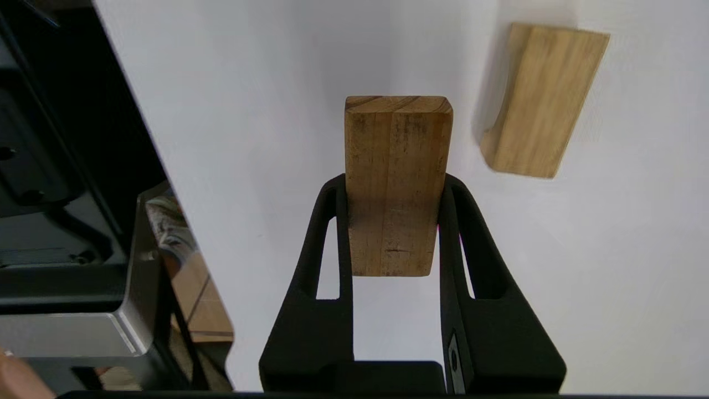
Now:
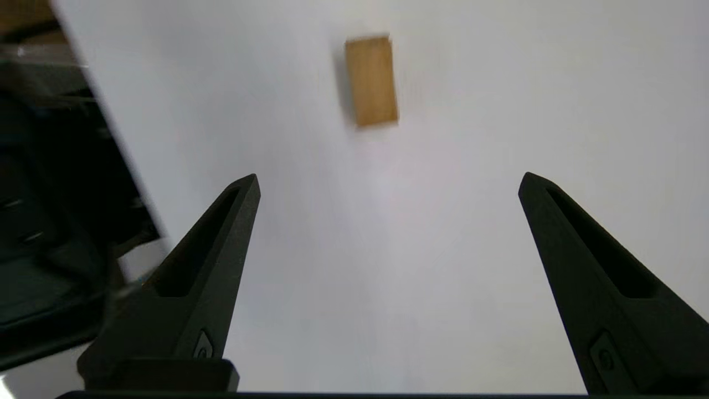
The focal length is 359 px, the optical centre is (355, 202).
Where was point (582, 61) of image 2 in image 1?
out of view
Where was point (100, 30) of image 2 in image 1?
out of view
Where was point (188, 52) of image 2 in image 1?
out of view
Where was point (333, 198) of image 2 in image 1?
hidden
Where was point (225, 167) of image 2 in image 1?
[268, 154]
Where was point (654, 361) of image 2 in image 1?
on the gripper
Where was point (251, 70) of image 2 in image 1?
[323, 24]
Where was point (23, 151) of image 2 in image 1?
[22, 86]
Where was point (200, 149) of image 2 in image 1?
[238, 125]
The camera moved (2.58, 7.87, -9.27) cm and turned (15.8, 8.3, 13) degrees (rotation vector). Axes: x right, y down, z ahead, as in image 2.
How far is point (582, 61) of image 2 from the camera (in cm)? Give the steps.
In image 1: out of view, so can't triangulate
Depth by eye ≈ 33.3 cm
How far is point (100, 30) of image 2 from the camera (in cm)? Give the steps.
In image 1: out of view, so can't triangulate
Depth by eye ≈ 27.7 cm
